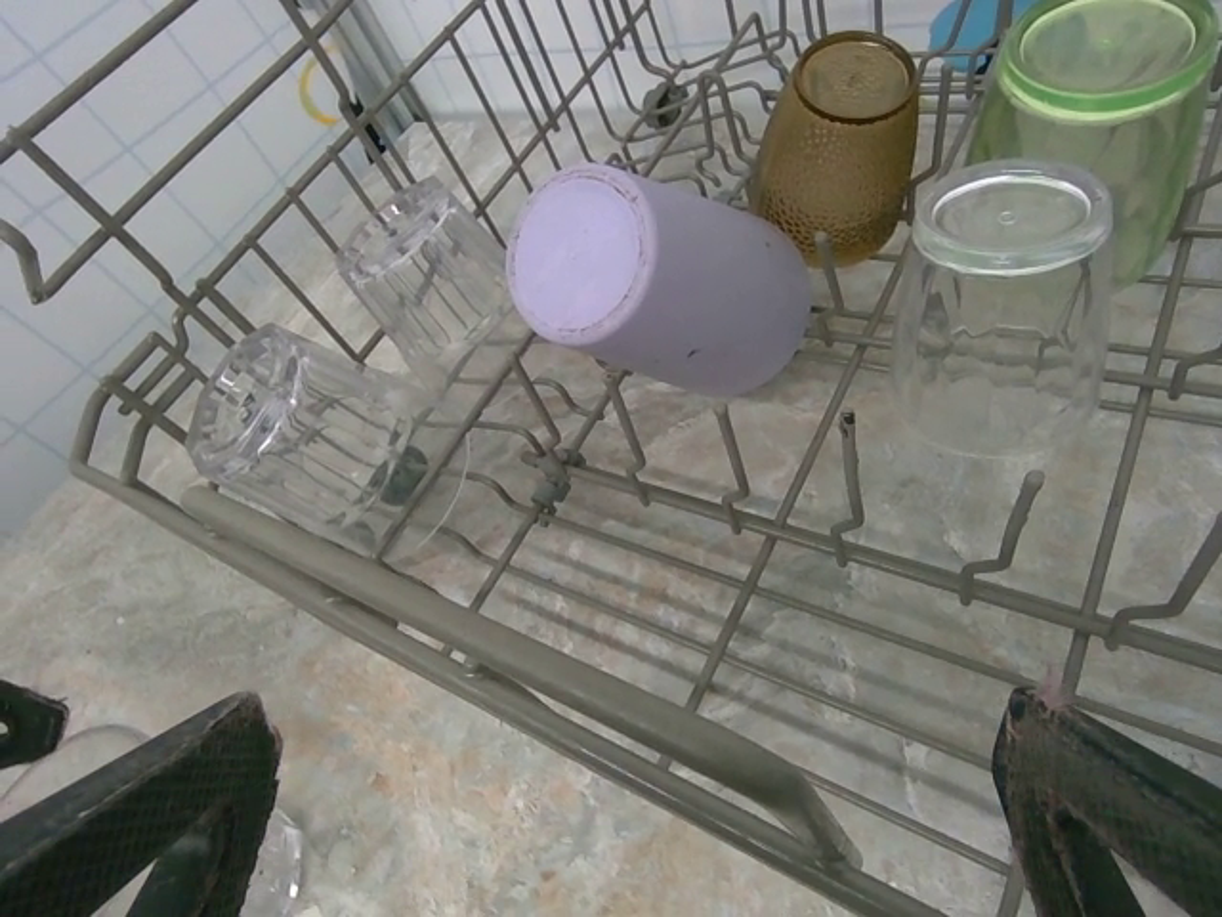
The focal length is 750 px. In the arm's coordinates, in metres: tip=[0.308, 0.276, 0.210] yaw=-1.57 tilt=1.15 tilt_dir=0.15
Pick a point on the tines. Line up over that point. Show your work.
Tines: at (850, 455)
Where the gripper would land: below the picture
Gap right in the picture ≈ 0.038 m
Gap up in the picture ≈ 0.178 m
Picture right, in the arm's axes = (cos(yaw), sin(yaw)) = (cos(-1.57), sin(-1.57)) = (0.001, -1.000)
Picture up, in the arm's axes = (-sin(yaw), cos(yaw)) = (1.000, 0.001)
Move = gap right × picture right + gap up × picture up = 0.038 × (0.001, -1.000) + 0.178 × (1.000, 0.001) = (0.178, -0.038) m
Goal = tip + move = (0.308, 0.276) + (0.178, -0.038) = (0.486, 0.238) m
Length of the move = √(0.178² + (-0.038)²) = 0.182 m
Lined up before moving (within 0.02 m)? 0.182 ≥ 0.02, so no
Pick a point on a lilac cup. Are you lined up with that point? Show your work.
Lilac cup: at (661, 277)
Where the gripper would land: below the picture
Gap right in the picture ≈ -0.008 m
Gap up in the picture ≈ 0.161 m
Picture right, in the arm's axes = (cos(yaw), sin(yaw)) = (cos(-1.57), sin(-1.57)) = (0.001, -1.000)
Picture up, in the arm's axes = (-sin(yaw), cos(yaw)) = (1.000, 0.001)
Move = gap right × picture right + gap up × picture up = -0.008 × (0.001, -1.000) + 0.161 × (1.000, 0.001) = (0.161, 0.008) m
Goal = tip + move = (0.308, 0.276) + (0.161, 0.008) = (0.469, 0.284) m
Length of the move = √(0.161² + 0.008²) = 0.161 m
Lined up (within 0.02 m)? 0.161 ≥ 0.02, so no
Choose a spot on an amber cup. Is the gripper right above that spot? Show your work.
Amber cup: at (839, 134)
Where the gripper would land: below the picture
Gap right in the picture ≈ 0.060 m
Gap up in the picture ≈ 0.252 m
Picture right, in the arm's axes = (cos(yaw), sin(yaw)) = (cos(-1.57), sin(-1.57)) = (0.001, -1.000)
Picture up, in the arm's axes = (-sin(yaw), cos(yaw)) = (1.000, 0.001)
Move = gap right × picture right + gap up × picture up = 0.060 × (0.001, -1.000) + 0.252 × (1.000, 0.001) = (0.252, -0.060) m
Goal = tip + move = (0.308, 0.276) + (0.252, -0.060) = (0.560, 0.216) m
Length of the move = √(0.252² + (-0.060)²) = 0.259 m
Lined up (within 0.02 m)? 0.259 ≥ 0.02, so no
